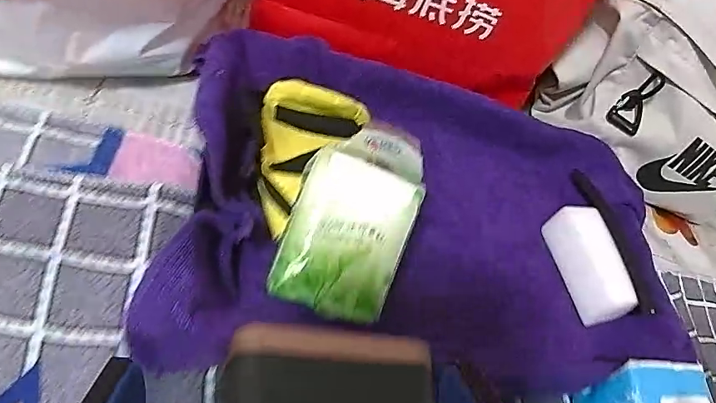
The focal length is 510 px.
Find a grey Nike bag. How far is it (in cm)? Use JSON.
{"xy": [654, 90], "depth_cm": 34.3}
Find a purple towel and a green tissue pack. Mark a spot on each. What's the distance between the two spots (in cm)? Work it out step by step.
Purple towel: pixel (478, 286), depth ≈ 29.3 cm
Green tissue pack: pixel (340, 251), depth ≈ 23.0 cm
Difference in the image plane ≈ 9.3 cm
Depth difference = 29.3 − 23.0 = 6.3 cm
Straight-line distance = √(difference in the image plane² + depth difference²) = √(9.3² + 6.3²) = 11.2 cm
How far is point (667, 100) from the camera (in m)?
0.342
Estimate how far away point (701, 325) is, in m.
0.359
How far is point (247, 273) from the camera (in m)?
0.249
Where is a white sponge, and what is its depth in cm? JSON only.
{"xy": [580, 244], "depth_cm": 30.8}
